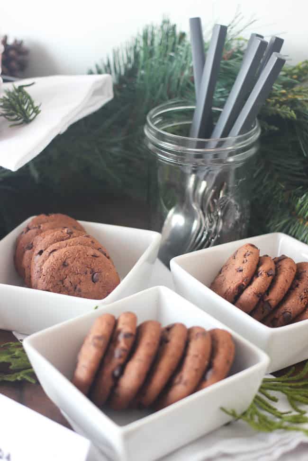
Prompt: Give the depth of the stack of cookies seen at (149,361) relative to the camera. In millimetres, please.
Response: 418

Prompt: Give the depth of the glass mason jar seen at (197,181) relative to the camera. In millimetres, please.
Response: 585

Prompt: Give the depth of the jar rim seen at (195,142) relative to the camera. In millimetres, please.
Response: 565

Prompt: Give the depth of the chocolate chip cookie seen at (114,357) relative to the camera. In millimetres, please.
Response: 423

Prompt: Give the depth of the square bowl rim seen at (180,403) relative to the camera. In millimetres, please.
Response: 408

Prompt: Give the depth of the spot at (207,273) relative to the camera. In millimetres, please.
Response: 552

